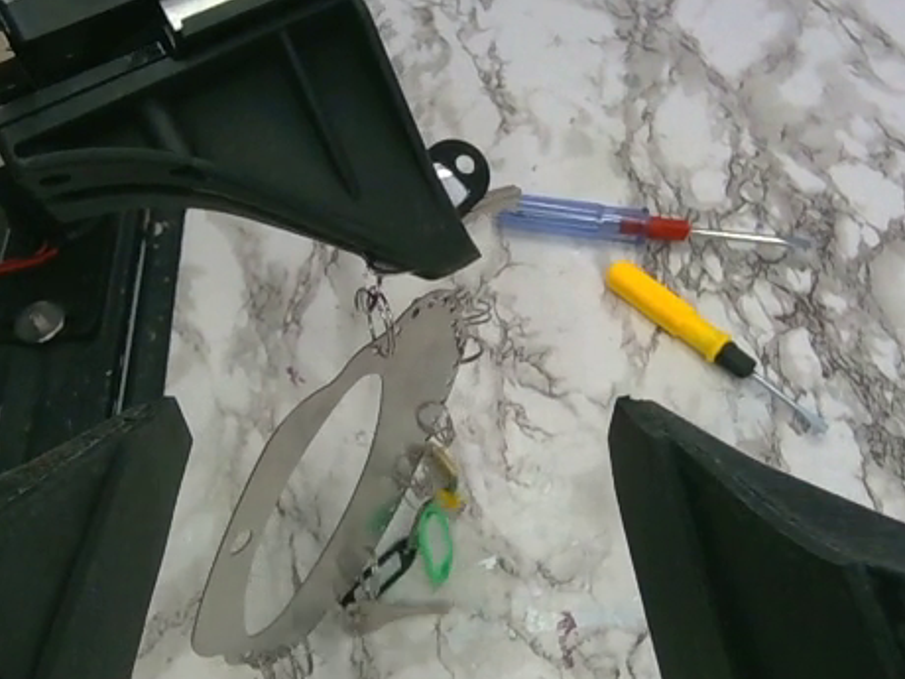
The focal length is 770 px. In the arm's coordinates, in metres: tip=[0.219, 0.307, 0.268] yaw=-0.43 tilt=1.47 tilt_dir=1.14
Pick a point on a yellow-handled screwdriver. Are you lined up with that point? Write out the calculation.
Yellow-handled screwdriver: at (628, 280)
Going straight down, the gripper lands at: (421, 669)
Offset right in the picture ≈ 0.124 m
Offset up in the picture ≈ 0.209 m
Picture right, in the arm's axes = (cos(yaw), sin(yaw)) = (cos(-0.43), sin(-0.43)) = (0.909, -0.417)
Picture up, in the arm's axes = (-sin(yaw), cos(yaw)) = (0.417, 0.909)
Move = offset right × picture right + offset up × picture up = 0.124 × (0.909, -0.417) + 0.209 × (0.417, 0.909) = (0.200, 0.138) m
Target = tip + move = (0.219, 0.307) + (0.200, 0.138) = (0.419, 0.445) m
Length of the move = √(0.200² + 0.138²) = 0.243 m
Lined up (within 0.02 m)? 0.243 ≥ 0.02, so no
